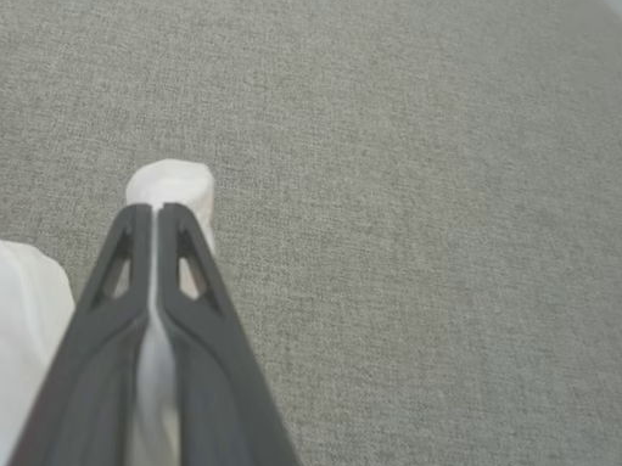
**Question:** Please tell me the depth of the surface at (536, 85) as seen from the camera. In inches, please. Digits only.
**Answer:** 11.8

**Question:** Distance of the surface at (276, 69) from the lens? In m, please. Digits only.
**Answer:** 0.241

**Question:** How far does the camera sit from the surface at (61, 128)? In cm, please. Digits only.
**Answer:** 18.7

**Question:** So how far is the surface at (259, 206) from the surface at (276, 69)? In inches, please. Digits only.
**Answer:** 2.8

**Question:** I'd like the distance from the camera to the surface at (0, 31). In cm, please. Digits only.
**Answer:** 20.3

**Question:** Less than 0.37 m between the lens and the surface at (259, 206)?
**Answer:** yes

